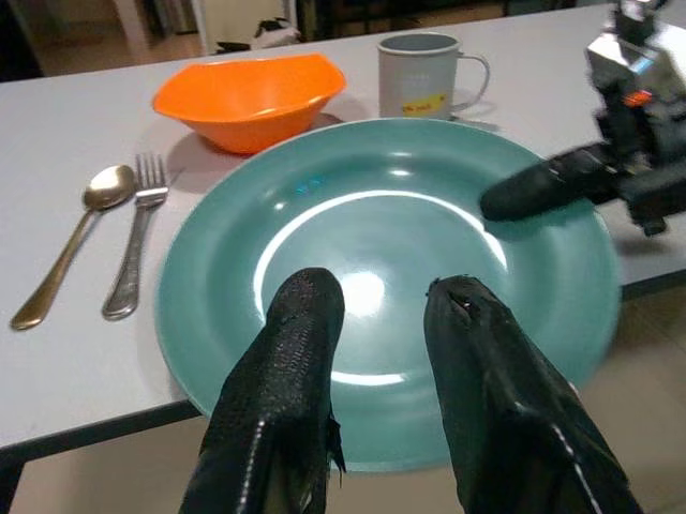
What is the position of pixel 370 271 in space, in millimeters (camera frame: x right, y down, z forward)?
(12, 8, 248)

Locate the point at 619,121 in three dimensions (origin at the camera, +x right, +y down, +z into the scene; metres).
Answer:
(0.140, -0.071, 0.227)

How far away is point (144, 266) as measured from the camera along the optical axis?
279 millimetres

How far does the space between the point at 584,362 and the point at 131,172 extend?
363 mm

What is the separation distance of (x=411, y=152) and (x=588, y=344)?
16.4 cm

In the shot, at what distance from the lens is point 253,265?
0.257 m

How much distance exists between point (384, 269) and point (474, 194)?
0.265 ft

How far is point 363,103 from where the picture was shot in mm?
505

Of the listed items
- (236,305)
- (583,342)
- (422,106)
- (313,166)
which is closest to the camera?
(583,342)

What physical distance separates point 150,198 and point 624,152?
325 millimetres

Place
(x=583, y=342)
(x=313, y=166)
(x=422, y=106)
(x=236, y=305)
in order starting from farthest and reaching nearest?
(x=422, y=106) > (x=313, y=166) > (x=236, y=305) > (x=583, y=342)

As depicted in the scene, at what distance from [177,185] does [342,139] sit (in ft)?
0.525

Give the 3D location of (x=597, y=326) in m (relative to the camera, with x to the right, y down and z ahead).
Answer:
(0.107, 0.029, 0.188)

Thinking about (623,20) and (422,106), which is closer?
(623,20)

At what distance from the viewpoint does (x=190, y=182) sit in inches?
14.56

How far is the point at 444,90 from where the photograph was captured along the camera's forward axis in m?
0.413

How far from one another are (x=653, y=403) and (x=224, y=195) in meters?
1.000

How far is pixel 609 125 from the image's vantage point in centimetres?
23.2

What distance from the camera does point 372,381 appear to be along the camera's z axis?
0.195 m

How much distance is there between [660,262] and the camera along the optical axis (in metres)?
0.251

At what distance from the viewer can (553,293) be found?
0.218 metres

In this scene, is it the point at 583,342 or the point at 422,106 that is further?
the point at 422,106

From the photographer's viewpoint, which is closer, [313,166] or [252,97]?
[313,166]
